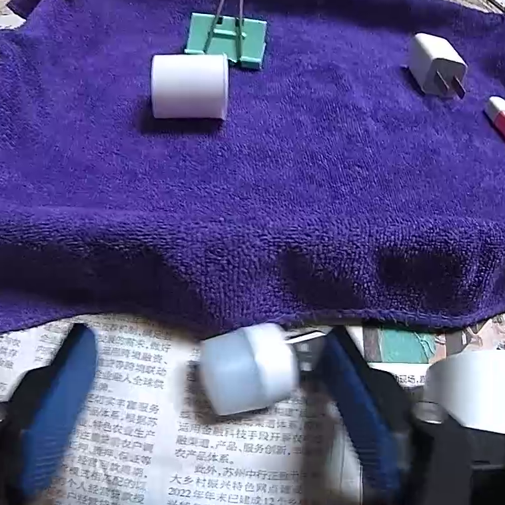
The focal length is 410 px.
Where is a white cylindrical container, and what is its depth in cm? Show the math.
Location: (188, 86)
Edges: (150, 85), (228, 87)
Apparent size = √((228 − 150)² + (87 − 85)²) = 78 px
Physical size ≈ 3.1 cm
Distance from the camera = focal length × physical size ÷ apparent size = 410 × 3.1 ÷ 78 = 16.3 cm
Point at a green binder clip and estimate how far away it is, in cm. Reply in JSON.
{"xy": [236, 38], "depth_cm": 20.0}
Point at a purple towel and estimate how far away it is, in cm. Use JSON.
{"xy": [343, 194], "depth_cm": 15.5}
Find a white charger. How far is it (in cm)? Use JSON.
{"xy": [436, 65], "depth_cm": 18.8}
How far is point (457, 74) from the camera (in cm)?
19.0
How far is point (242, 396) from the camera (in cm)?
9.9
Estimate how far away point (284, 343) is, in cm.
10.3
